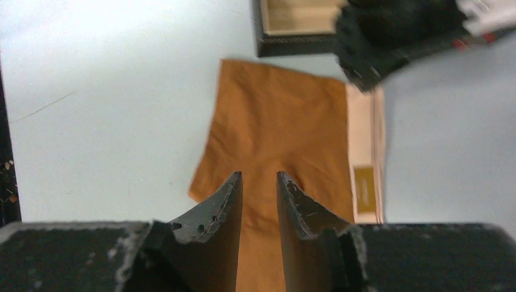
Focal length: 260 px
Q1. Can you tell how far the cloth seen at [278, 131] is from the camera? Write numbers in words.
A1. Thirty-two centimetres

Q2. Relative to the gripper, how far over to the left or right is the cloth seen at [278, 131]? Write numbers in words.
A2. Right: two centimetres

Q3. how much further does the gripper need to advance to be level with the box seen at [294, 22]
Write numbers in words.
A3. Twenty-five centimetres

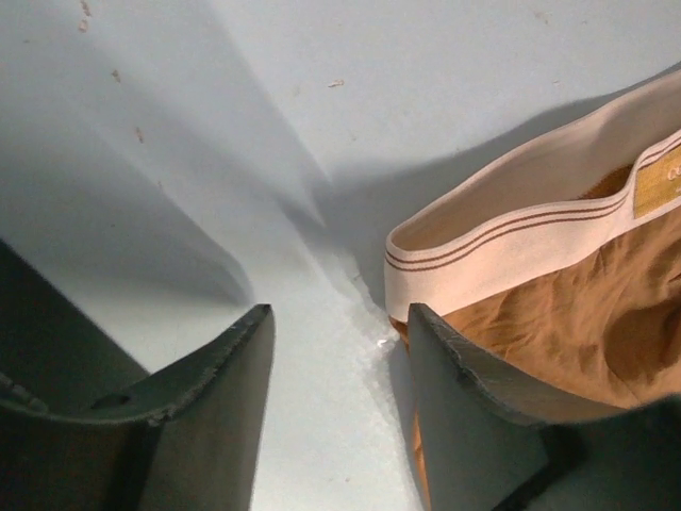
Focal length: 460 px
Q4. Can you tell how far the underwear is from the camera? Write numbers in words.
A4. Eighteen centimetres

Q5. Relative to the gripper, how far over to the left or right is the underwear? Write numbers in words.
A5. Right: ten centimetres

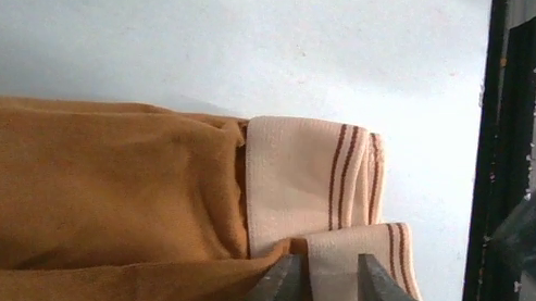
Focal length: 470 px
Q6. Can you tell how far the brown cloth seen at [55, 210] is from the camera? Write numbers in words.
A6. Eleven centimetres

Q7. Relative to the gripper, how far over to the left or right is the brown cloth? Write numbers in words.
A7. Left: six centimetres

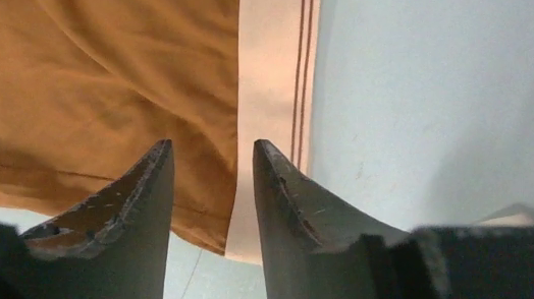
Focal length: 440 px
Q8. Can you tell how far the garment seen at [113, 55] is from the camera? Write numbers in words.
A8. Twenty-two centimetres

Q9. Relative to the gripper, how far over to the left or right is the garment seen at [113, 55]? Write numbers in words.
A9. Left: five centimetres

